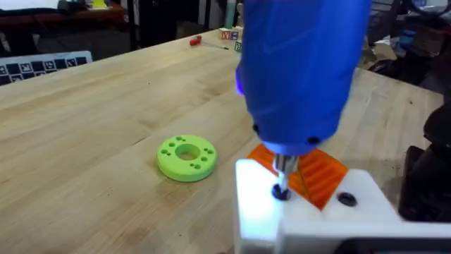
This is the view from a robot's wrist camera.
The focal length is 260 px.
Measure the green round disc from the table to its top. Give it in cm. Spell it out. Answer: Two centimetres.
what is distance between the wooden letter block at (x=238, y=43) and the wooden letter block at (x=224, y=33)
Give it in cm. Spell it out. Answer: Eleven centimetres.
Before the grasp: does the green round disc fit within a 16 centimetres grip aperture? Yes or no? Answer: Yes.
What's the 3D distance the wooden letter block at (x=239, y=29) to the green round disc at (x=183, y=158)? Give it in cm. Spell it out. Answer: Sixty-nine centimetres.
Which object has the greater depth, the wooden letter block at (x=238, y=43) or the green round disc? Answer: The wooden letter block.
